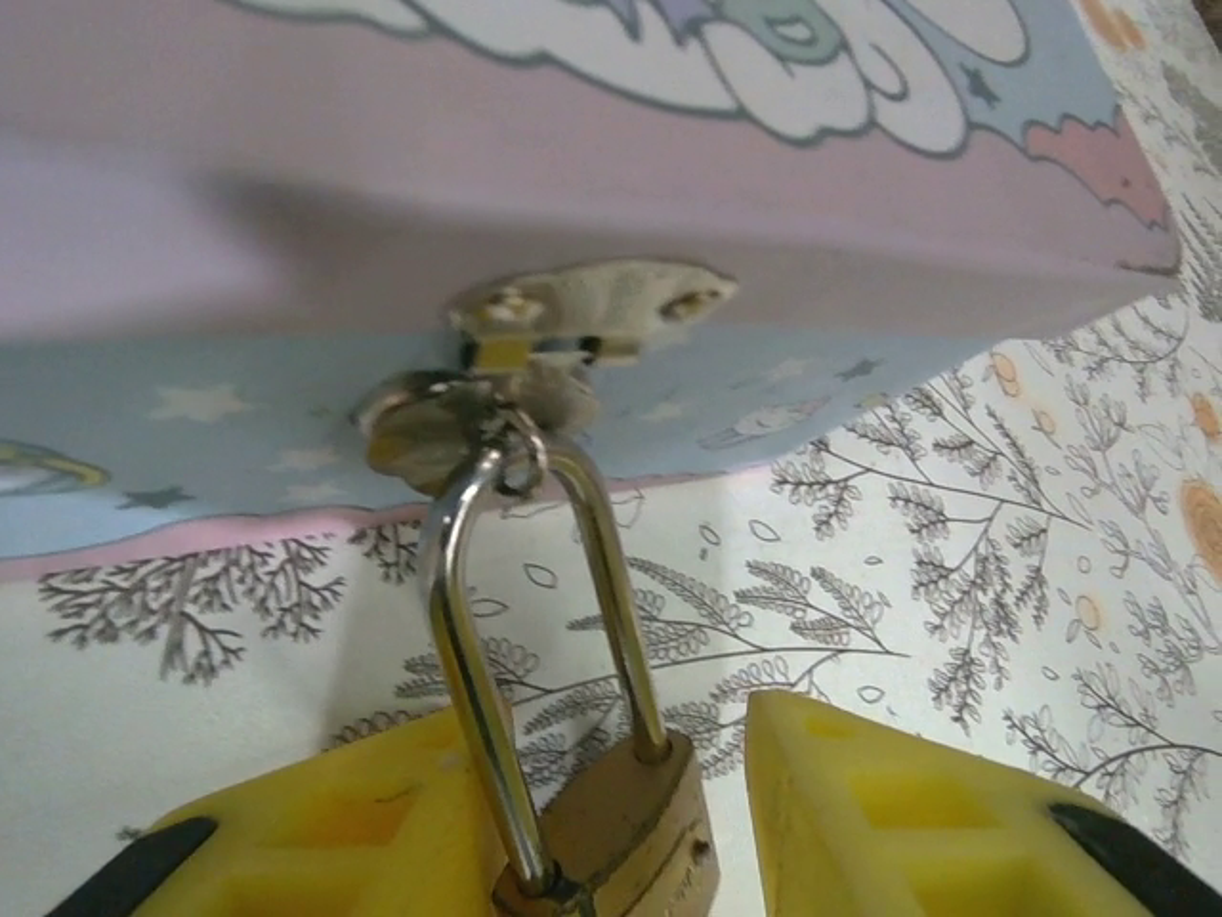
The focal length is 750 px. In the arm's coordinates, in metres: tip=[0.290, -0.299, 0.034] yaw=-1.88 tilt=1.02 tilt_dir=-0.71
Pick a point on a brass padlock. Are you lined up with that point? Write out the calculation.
Brass padlock: pixel (615, 826)
Spot straight below the gripper: (630, 732)
Error right in the picture ≈ -0.002 m
Error up in the picture ≈ -0.010 m
Picture right, in the arm's axes = (cos(yaw), sin(yaw)) = (cos(-1.88), sin(-1.88)) = (-0.304, -0.953)
Picture up, in the arm's axes = (-sin(yaw), cos(yaw)) = (0.953, -0.304)
Move = error right · picture right + error up · picture up = -0.002 · (-0.304, -0.953) + (-0.010) · (0.953, -0.304) = (-0.009, 0.005) m
New position = tip + move = (0.290, -0.299) + (-0.009, 0.005) = (0.281, -0.294) m
Distance to move = √((-0.009)² + 0.005²) = 0.010 m
Lined up (within 0.02 m)? 0.010 < 0.02, so yes
